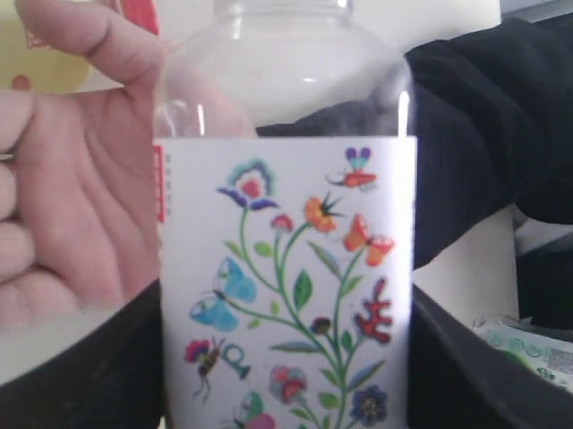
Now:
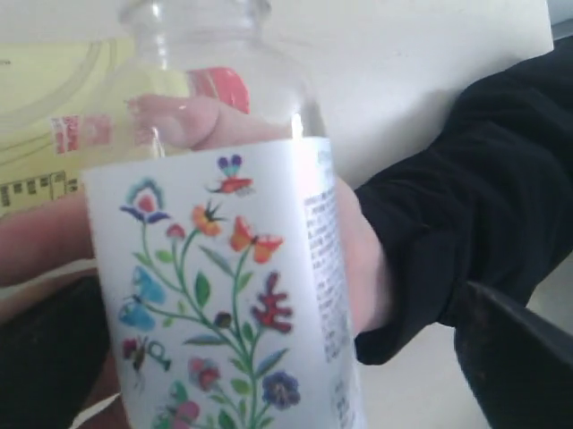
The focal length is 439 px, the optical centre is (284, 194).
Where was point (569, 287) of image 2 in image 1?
[494, 255]
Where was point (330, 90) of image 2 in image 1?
hidden
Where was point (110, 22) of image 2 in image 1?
out of view
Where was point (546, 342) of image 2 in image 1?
on the gripper
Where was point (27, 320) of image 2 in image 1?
on the gripper
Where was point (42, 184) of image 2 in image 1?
out of view
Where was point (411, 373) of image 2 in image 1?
hidden
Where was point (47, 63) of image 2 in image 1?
out of view
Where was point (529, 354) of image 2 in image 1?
on the gripper
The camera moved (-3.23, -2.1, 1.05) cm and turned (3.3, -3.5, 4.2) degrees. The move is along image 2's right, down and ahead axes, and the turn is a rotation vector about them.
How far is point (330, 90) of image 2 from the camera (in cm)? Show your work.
Match in image 1: hidden, so can't triangulate
Estimated depth ≈ 32.7 cm
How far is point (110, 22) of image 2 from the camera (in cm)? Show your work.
Match in image 1: out of view, so can't triangulate
Estimated depth ≈ 22.9 cm
